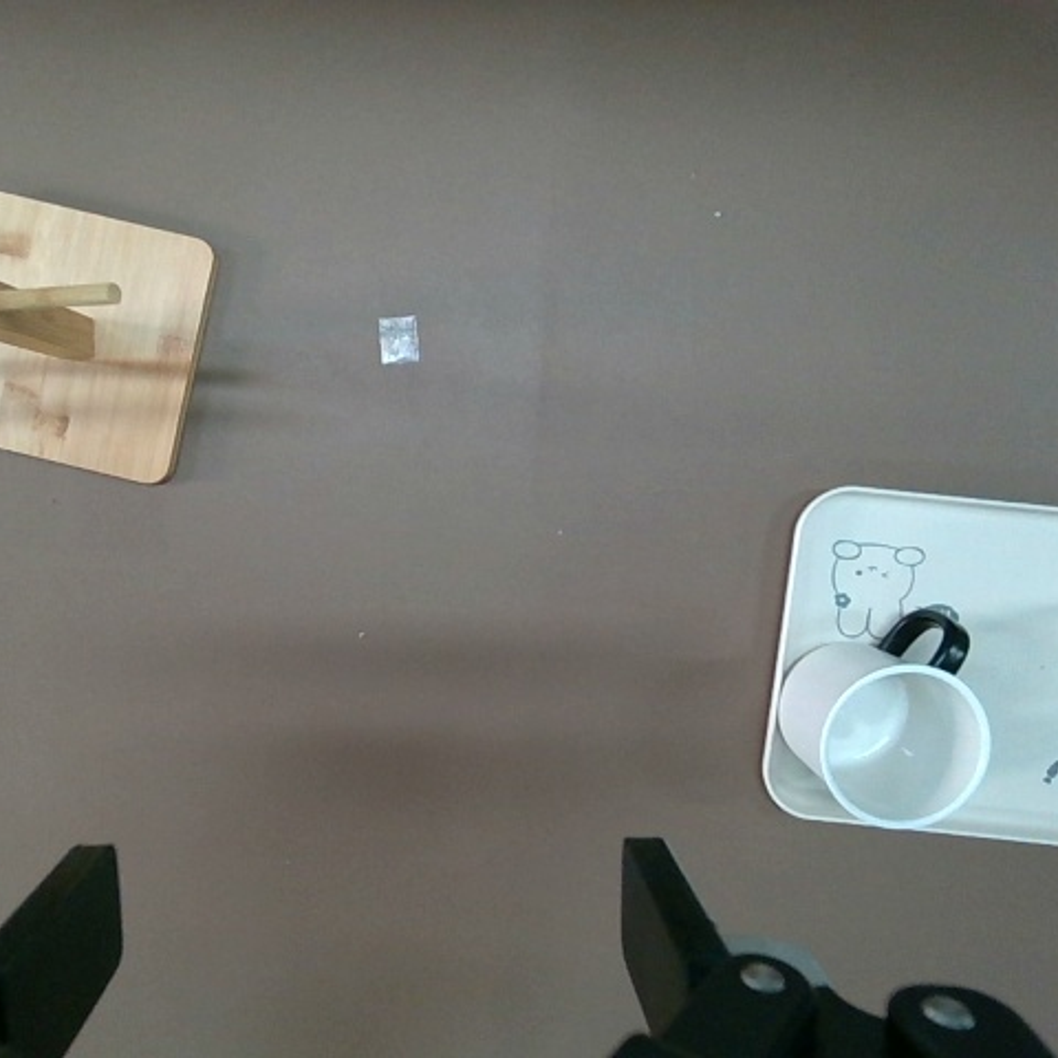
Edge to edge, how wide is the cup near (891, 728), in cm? The real-world width of the cup near (891, 728) is close to 10 cm.
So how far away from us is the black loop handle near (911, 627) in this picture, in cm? Relative to the camera, the black loop handle near (911, 627) sits at a depth of 54 cm.
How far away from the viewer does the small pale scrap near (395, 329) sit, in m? From where the picture was taken, the small pale scrap near (395, 329) is about 0.55 m away.
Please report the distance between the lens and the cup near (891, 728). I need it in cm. The estimated depth of the cup near (891, 728) from the camera is 56 cm.
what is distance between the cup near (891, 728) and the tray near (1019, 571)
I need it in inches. From the cup near (891, 728) to the tray near (1019, 571) it is 5 in.
